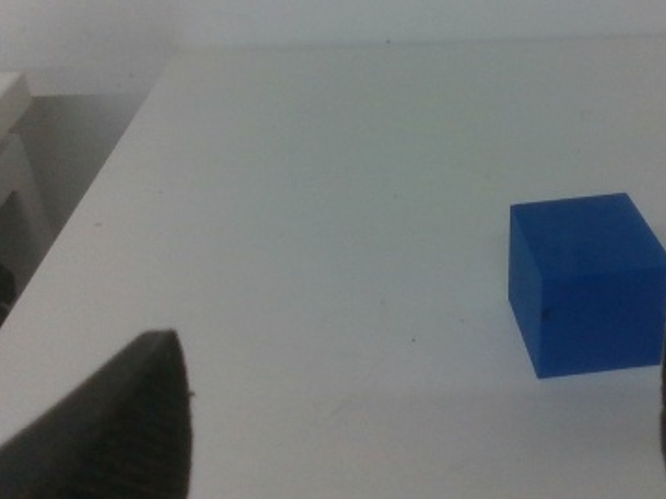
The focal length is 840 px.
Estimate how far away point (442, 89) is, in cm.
57.1
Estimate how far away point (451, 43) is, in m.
0.64
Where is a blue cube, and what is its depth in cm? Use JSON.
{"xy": [587, 260], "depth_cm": 31.2}
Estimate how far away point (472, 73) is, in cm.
59.3
